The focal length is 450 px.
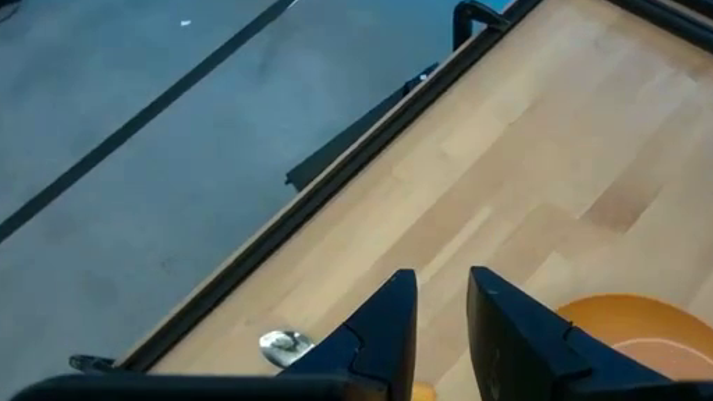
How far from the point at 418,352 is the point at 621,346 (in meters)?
0.211

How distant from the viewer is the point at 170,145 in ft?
5.816

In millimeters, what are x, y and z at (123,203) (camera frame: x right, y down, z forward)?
(-830, 14, 1685)

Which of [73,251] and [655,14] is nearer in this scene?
[655,14]

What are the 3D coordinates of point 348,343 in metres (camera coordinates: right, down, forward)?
(-0.001, 0.022, 0.069)

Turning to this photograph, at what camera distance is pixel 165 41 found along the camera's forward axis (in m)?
2.038

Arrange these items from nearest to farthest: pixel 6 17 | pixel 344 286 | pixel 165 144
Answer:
pixel 344 286 < pixel 165 144 < pixel 6 17

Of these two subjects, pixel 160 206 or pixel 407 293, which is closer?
pixel 407 293

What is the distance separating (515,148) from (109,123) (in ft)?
5.820

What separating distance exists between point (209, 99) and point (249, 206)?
1.749 feet

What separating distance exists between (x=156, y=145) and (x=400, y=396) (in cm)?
188.9

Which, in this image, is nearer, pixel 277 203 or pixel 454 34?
pixel 454 34

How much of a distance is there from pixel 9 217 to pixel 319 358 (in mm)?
2092

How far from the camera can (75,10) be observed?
2.213 m

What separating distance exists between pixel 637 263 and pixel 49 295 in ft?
5.702

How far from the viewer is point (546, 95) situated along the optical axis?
59.1cm

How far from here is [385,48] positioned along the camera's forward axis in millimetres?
1830

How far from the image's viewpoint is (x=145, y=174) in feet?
5.676

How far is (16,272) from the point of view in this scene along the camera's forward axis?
5.351 ft

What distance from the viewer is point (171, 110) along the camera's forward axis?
184.8 centimetres

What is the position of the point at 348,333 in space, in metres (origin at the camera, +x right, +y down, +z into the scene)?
(-0.001, 0.021, 0.072)

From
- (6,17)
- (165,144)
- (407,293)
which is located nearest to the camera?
(407,293)

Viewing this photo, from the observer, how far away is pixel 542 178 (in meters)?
0.539
